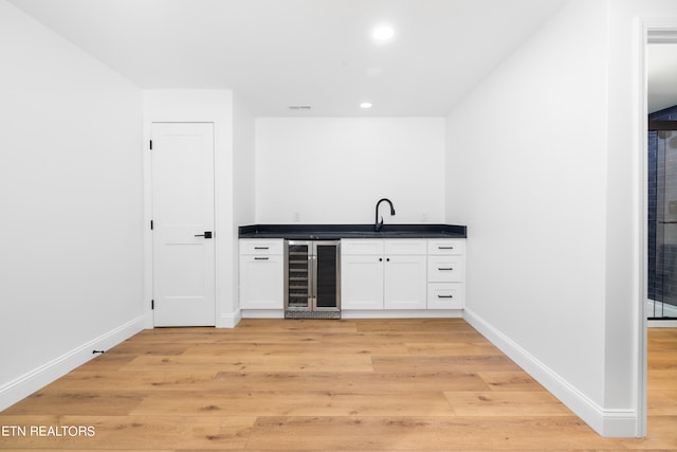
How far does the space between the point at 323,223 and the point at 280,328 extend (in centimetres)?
152

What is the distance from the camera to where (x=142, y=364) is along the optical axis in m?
2.55

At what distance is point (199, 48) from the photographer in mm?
2527

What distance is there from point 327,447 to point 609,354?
1.52 meters

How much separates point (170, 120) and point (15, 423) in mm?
2653

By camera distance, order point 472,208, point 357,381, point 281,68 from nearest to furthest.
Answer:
point 357,381 < point 281,68 < point 472,208

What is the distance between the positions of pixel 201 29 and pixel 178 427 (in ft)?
8.18

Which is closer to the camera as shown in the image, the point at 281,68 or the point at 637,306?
the point at 637,306

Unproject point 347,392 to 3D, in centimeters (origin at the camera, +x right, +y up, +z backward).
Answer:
(6, -108, -214)

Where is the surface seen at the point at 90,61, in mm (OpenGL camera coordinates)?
(-1993, 1317, -2643)

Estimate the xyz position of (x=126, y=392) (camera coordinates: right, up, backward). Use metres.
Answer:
(-1.39, -1.08, -2.15)

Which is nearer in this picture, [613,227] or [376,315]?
[613,227]

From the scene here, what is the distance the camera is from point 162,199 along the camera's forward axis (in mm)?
3359

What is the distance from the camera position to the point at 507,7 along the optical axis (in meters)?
2.03

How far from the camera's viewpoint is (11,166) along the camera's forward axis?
201cm

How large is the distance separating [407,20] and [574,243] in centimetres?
174

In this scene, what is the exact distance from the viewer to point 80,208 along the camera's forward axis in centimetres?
254

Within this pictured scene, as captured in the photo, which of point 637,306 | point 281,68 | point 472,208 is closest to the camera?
point 637,306

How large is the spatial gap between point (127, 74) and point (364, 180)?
9.11 feet

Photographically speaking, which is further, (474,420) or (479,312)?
(479,312)

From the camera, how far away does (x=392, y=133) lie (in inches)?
172

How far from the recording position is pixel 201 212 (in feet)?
11.1

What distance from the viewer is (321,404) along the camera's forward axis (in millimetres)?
1990
